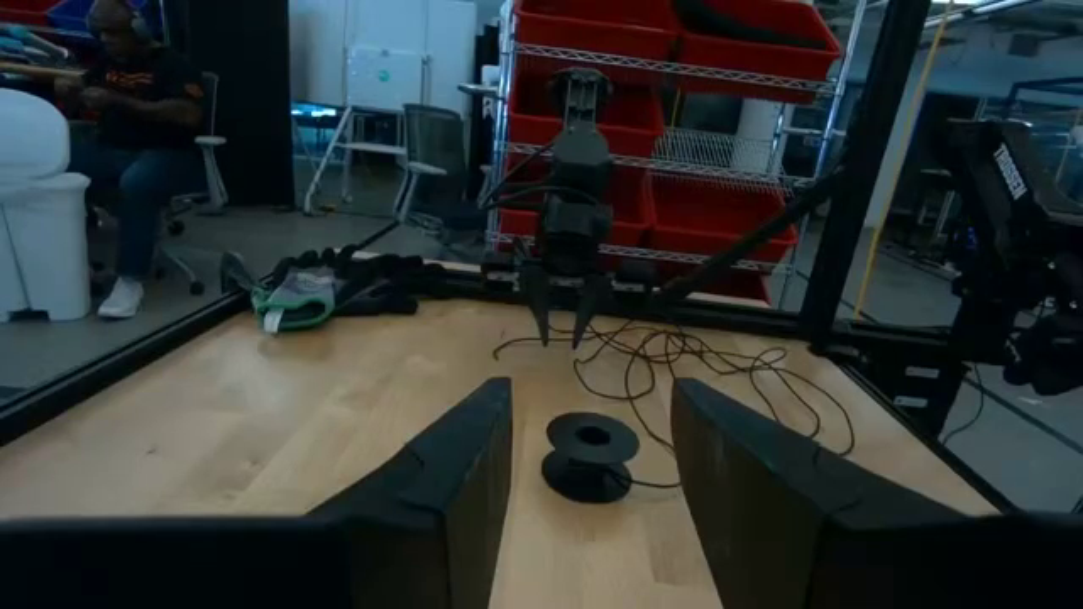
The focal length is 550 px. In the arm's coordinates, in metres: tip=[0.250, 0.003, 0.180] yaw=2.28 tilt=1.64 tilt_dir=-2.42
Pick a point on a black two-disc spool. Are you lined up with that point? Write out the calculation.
Black two-disc spool: at (596, 442)
Spot straight below the gripper: below the image
Error right in the image ≈ 0.045 m
Error up in the image ≈ 0.259 m
Image right, in the arm's axes = (cos(yaw), sin(yaw)) = (cos(2.28), sin(2.28)) = (-0.651, 0.759)
Image up, in the arm's axes = (-sin(yaw), cos(yaw)) = (-0.759, -0.651)
Move = error right * image right + error up * image up = 0.045 * (-0.651, 0.759) + 0.259 * (-0.759, -0.651) = (-0.226, -0.134) m
Target = tip + move = (0.250, 0.003) + (-0.226, -0.134) = (0.024, -0.131) m
Distance to move = sqrt((-0.226)^2 + (-0.134)^2) = 0.263 m
Lined up (within 0.02 m)? 0.263 >= 0.02, so no
